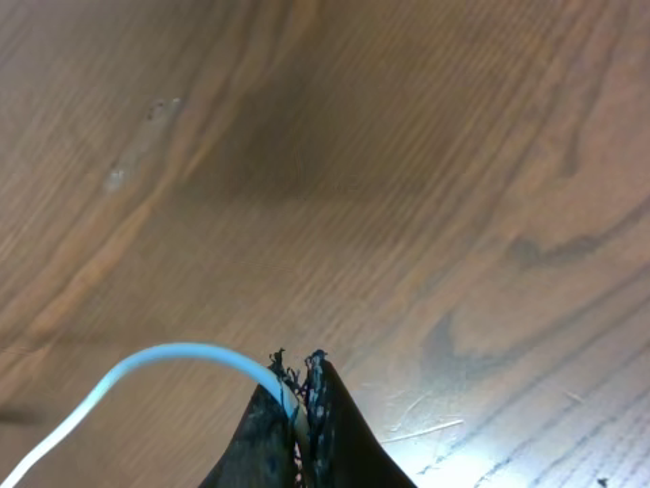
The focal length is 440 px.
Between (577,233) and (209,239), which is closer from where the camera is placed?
(577,233)

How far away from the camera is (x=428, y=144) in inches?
10.33

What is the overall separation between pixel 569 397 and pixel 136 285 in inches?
10.45

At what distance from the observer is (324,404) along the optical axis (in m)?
0.07

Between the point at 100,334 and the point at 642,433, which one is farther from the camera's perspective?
the point at 100,334

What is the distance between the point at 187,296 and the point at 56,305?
0.10 metres

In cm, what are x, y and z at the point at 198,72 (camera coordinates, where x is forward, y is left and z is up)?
(29.4, 8.7, 11.8)

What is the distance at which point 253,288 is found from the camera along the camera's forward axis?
274 mm

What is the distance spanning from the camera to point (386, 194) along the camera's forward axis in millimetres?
264

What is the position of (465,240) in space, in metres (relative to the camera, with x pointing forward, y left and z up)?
(0.254, -0.078, 0.002)

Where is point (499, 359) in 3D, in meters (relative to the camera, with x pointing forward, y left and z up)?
(0.246, -0.094, -0.063)

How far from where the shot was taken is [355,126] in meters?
0.27

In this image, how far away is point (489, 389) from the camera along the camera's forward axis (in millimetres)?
246

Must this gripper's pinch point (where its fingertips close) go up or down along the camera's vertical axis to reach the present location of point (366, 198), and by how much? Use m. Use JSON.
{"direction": "up", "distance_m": 0.062}

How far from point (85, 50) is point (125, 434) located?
27.8 cm

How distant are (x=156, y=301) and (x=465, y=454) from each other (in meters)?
0.21

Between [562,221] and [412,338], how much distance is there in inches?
4.02

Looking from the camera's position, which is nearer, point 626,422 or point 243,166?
point 626,422

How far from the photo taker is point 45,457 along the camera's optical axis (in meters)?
0.29

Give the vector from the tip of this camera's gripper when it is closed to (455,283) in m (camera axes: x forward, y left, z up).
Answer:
(0.159, -0.081, 0.012)

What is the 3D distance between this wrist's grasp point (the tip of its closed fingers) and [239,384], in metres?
0.19

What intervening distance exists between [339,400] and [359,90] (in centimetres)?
23.2

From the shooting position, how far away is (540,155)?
9.88 inches

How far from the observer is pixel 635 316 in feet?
0.78

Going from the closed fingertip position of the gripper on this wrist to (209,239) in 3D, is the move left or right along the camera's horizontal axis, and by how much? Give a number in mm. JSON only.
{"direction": "left", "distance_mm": 68}
